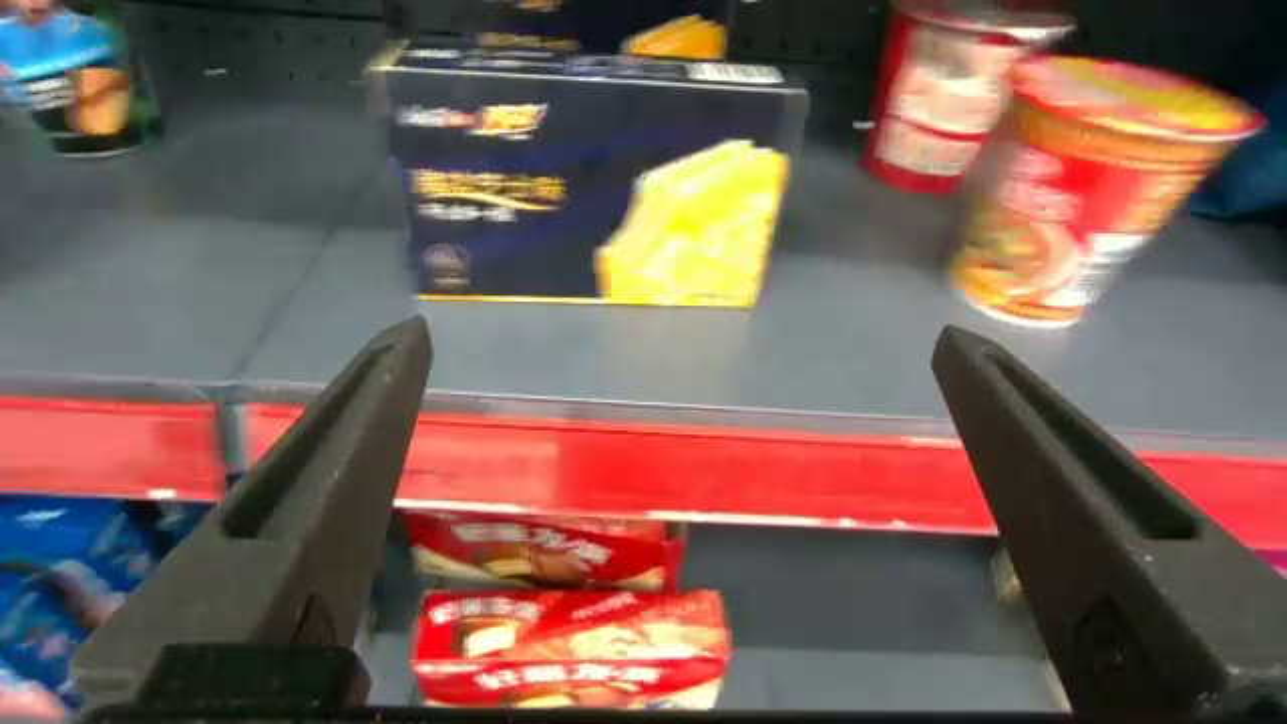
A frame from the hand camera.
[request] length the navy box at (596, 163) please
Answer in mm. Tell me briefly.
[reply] around 155 mm
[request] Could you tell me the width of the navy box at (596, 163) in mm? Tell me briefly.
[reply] Close to 102 mm.
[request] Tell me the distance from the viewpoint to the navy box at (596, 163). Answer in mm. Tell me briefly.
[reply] About 259 mm.
